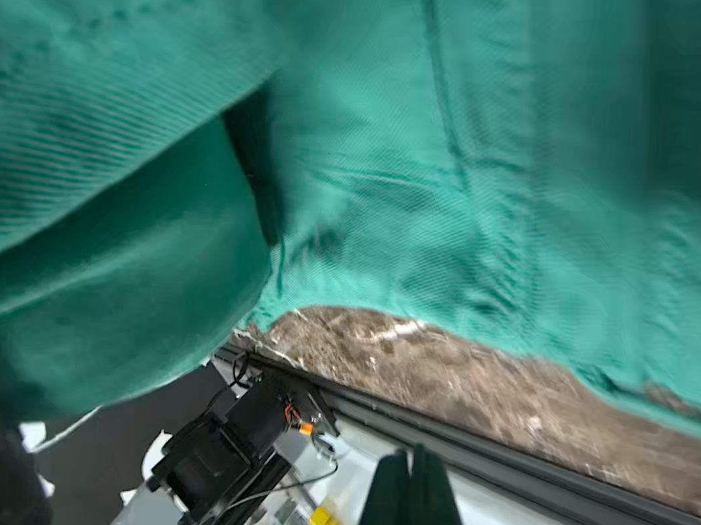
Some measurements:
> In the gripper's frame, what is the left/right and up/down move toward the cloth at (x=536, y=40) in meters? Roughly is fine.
0.03 m right and 0.08 m up.
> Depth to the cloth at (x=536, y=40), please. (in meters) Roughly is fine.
The cloth at (x=536, y=40) sits about 0.10 m away.
